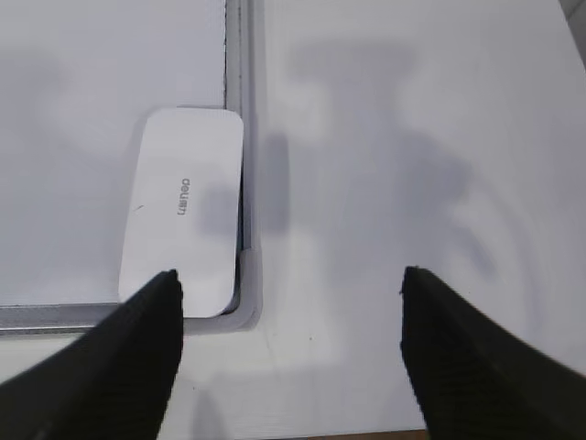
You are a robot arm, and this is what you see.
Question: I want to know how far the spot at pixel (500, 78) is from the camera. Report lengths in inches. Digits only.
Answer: 14

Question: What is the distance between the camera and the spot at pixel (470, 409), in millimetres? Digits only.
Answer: 82

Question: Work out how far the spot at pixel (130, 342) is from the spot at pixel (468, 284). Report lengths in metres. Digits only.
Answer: 0.26

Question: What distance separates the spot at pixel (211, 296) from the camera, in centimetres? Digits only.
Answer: 24

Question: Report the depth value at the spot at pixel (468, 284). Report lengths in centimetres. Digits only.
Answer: 30

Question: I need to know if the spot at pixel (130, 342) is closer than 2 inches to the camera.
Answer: No.

